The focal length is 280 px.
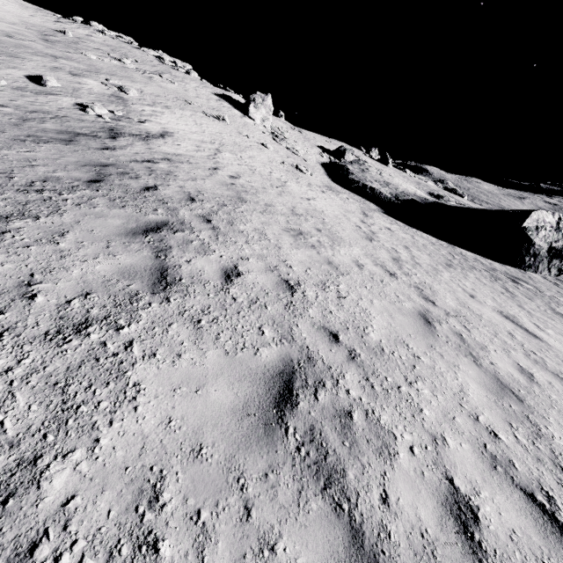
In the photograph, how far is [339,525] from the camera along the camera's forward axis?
2.21 metres

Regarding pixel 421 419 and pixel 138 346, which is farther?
pixel 421 419

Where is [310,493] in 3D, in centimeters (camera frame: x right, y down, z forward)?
(25, 177, 235)

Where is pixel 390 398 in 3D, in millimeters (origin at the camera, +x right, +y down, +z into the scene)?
(1353, 1463, 3506)

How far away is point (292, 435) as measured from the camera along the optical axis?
9.00 feet

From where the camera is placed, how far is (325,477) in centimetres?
249

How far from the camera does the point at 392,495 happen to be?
2.53m

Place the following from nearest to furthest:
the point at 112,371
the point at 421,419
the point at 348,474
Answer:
the point at 348,474 < the point at 112,371 < the point at 421,419

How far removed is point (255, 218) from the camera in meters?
8.09

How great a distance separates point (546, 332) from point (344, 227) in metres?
7.10

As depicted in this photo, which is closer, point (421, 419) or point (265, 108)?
point (421, 419)

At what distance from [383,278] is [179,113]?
20.5m

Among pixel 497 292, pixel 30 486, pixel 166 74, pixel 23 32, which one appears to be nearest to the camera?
pixel 30 486

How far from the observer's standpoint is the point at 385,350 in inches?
173

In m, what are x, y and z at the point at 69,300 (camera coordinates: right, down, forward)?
(-2.52, 0.22, 3.34)

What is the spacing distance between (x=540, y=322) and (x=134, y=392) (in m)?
11.7

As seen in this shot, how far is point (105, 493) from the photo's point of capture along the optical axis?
1.97m

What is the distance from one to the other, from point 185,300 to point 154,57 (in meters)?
41.9

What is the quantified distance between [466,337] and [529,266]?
25.4 m

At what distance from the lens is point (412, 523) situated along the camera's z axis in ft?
7.79

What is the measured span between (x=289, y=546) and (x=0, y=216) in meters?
5.78

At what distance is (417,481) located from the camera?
8.86ft

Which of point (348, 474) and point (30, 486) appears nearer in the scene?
point (30, 486)
